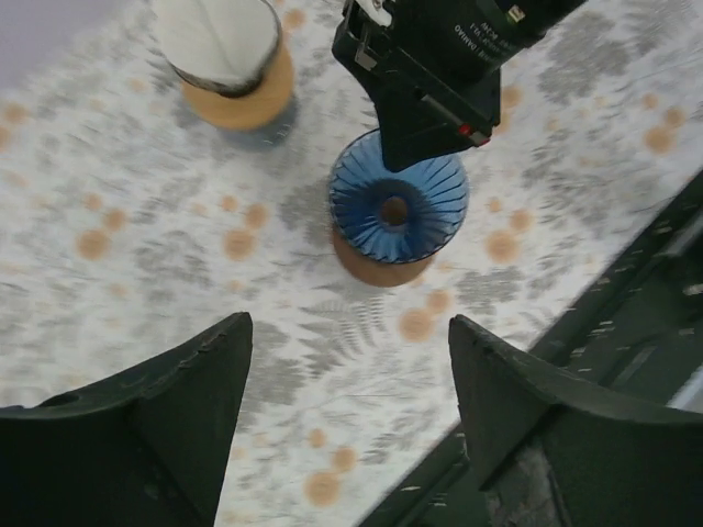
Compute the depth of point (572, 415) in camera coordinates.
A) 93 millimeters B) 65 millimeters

B

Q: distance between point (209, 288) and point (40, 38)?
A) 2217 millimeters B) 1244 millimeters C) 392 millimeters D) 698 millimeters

C

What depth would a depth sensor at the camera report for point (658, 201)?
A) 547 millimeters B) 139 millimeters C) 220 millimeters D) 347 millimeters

A

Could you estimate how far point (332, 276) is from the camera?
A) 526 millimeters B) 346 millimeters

A

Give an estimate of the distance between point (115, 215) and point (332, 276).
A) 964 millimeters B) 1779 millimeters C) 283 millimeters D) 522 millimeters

C

